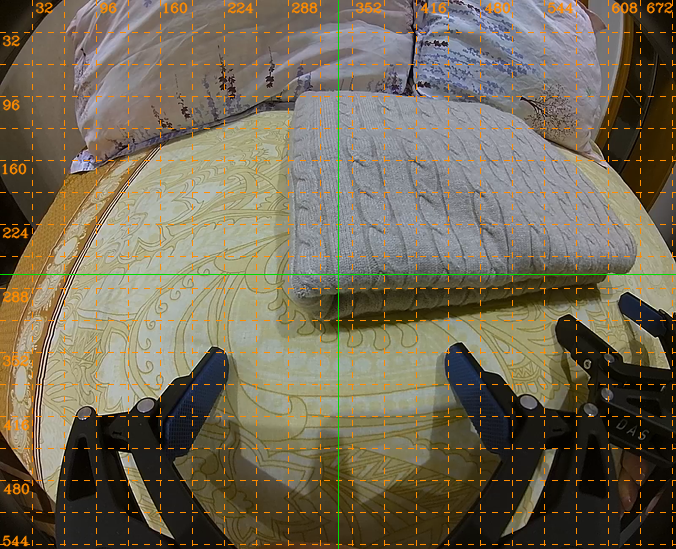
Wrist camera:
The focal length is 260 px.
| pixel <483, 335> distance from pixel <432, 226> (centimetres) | 6.1 |
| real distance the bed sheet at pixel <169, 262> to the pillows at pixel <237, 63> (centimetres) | 25.3 |
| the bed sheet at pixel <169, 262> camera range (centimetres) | 14.1 |
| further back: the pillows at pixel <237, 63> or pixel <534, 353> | pillows at pixel <237, 63> |
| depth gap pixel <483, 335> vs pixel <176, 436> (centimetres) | 5.6 |
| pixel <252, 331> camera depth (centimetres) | 11.6 |
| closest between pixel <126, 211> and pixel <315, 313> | pixel <315, 313> |
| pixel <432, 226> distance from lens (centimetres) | 10.7 |
